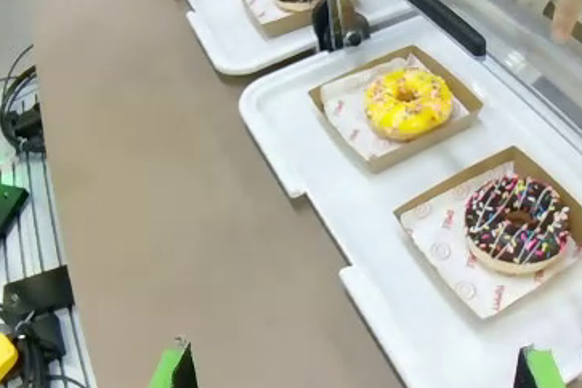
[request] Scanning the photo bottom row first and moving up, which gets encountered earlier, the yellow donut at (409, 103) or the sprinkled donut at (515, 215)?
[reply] the sprinkled donut
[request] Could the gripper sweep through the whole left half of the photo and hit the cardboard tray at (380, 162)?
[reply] no
